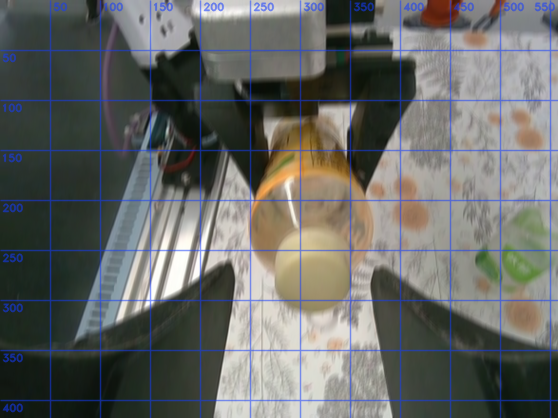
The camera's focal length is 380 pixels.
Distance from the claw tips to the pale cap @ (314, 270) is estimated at 1.3 centimeters.
